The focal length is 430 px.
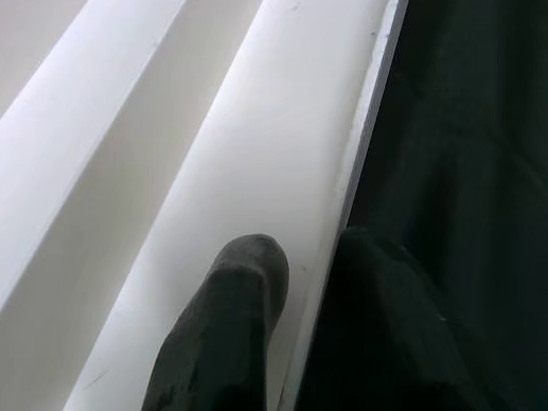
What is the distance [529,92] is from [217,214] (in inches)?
4.24

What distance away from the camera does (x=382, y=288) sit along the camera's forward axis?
0.235 ft

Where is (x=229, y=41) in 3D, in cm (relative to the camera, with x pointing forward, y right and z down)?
(17.1, -1.8, -6.4)

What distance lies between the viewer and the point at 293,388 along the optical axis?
74 millimetres

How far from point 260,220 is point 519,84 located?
9.6 centimetres

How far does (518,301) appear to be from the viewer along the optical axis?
11.1 centimetres

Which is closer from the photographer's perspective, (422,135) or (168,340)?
(168,340)

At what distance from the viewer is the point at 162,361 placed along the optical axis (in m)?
0.07

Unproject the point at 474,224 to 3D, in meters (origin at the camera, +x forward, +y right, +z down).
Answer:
(0.123, 0.057, 0.005)

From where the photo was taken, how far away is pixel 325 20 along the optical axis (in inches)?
6.42

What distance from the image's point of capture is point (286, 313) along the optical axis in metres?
0.08

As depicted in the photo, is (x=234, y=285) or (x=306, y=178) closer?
(x=234, y=285)

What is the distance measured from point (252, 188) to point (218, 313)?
0.08 m

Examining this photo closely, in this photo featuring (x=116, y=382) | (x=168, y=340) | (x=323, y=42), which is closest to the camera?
(x=168, y=340)

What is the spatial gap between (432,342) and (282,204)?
7.6 cm

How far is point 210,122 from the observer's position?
0.524ft

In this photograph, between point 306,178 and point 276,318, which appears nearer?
point 276,318

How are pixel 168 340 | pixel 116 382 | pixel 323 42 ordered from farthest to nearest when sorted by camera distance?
pixel 323 42 → pixel 116 382 → pixel 168 340

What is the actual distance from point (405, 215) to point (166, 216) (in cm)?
7.5

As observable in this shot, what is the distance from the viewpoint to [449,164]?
0.431 feet

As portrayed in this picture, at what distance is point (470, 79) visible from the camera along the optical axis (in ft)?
0.47

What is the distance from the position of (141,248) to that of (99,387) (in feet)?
0.14

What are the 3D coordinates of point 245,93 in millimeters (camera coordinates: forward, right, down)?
(163, -11, -42)
